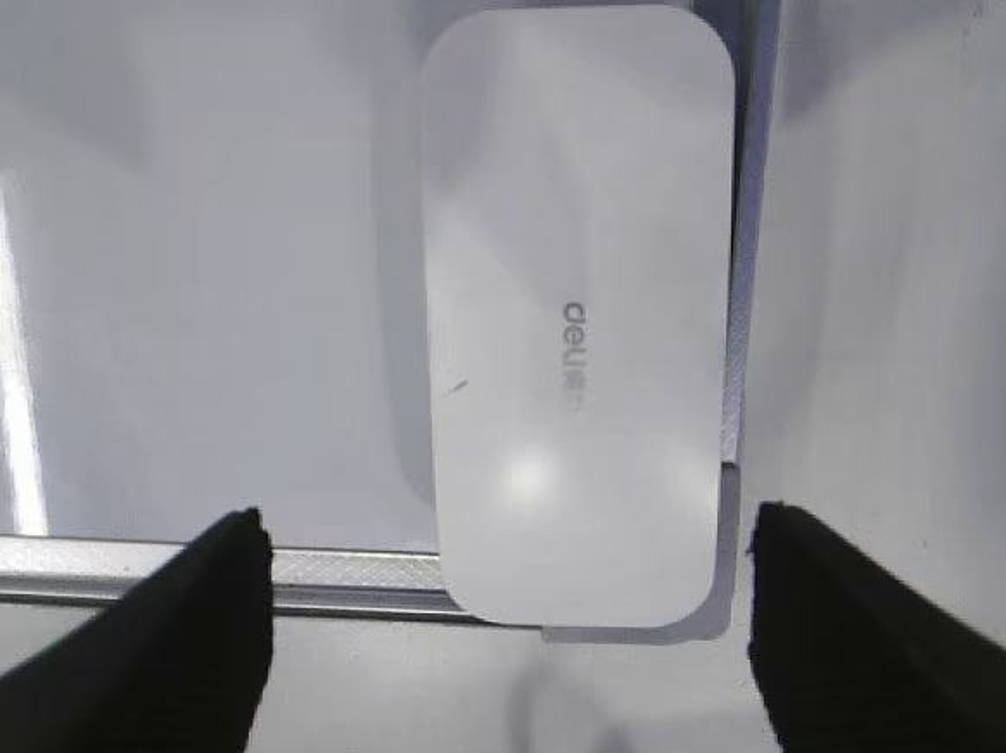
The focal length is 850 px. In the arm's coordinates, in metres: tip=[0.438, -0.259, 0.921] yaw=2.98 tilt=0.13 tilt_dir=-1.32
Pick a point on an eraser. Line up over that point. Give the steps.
Eraser: at (579, 310)
Spot straight below the gripper: (516, 411)
Error right in the image ≈ 0.014 m
Error up in the image ≈ 0.021 m
Image right, in the arm's axes = (cos(yaw), sin(yaw)) = (cos(2.98), sin(2.98)) = (-0.987, 0.161)
Image up, in the arm's axes = (-sin(yaw), cos(yaw)) = (-0.161, -0.987)
Move = error right · image right + error up · image up = 0.014 · (-0.987, 0.161) + 0.021 · (-0.161, -0.987) = (-0.017, -0.018) m
Goal = tip + move = (0.438, -0.259) + (-0.017, -0.018) = (0.421, -0.277) m
Distance to move = √((-0.017)² + (-0.018)²) = 0.025 m
Lined up already (within 0.02 m)? 0.025 ≥ 0.02, so no
